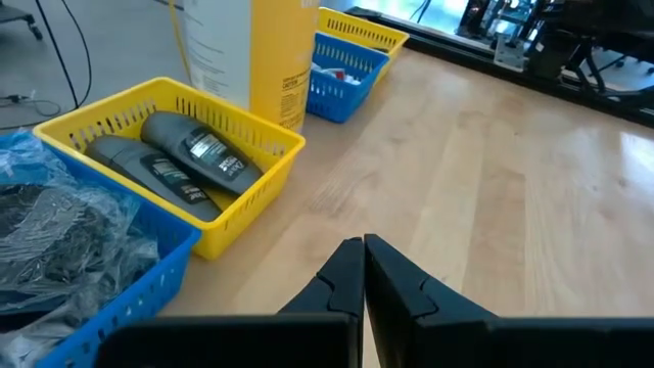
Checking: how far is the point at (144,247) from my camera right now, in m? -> approximately 0.176 metres
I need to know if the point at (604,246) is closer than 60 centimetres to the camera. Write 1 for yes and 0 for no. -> 1
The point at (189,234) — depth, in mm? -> approximately 179 millimetres
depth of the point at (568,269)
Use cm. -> approximately 28.1 centimetres
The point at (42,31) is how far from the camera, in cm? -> approximately 212.2 centimetres
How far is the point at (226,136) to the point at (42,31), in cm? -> approximately 273.6 centimetres
